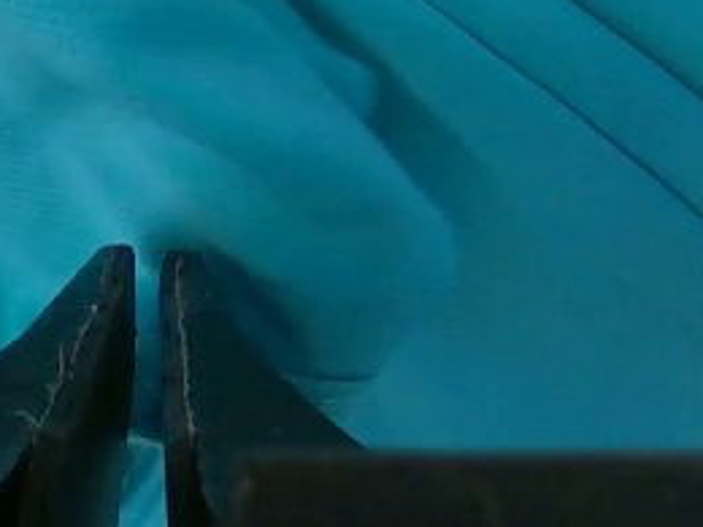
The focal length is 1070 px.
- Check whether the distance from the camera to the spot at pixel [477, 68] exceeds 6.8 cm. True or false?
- True
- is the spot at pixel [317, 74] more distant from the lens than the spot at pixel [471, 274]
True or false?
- False
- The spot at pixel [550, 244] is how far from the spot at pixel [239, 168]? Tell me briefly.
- About 5.0 cm.
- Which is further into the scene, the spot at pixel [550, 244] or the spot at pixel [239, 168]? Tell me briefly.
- The spot at pixel [550, 244], it's more distant.
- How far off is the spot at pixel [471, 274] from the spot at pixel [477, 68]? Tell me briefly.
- Estimated: 3.3 cm.
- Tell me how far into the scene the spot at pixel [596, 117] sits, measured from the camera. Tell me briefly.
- That's 15.6 cm.
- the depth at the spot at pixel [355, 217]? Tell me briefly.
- Estimated at 14.8 cm.
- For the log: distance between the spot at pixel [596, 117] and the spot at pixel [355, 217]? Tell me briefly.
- About 3.8 cm apart.
